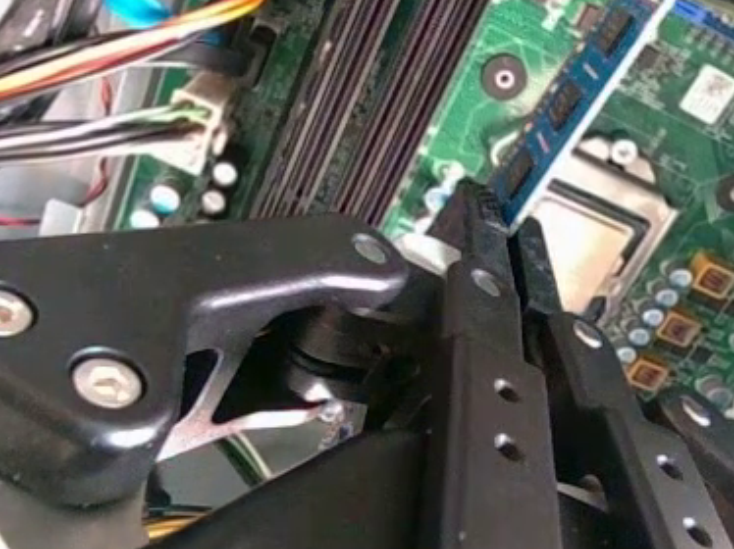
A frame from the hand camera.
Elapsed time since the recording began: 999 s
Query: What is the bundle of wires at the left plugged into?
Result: The black, white and green wires go into a pale plastic connector on the circuit board.
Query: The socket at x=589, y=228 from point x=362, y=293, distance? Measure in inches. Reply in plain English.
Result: They're about 4.8 inches apart.
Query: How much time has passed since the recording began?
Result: 999 s
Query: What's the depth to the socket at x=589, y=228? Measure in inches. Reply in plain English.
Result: It's 8.4 inches away.
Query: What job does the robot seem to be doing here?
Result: It seems to be installing or removing a memory stick in a computer.
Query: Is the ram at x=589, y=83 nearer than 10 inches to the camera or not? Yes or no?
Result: Yes
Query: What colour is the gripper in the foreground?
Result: The gripper is black.
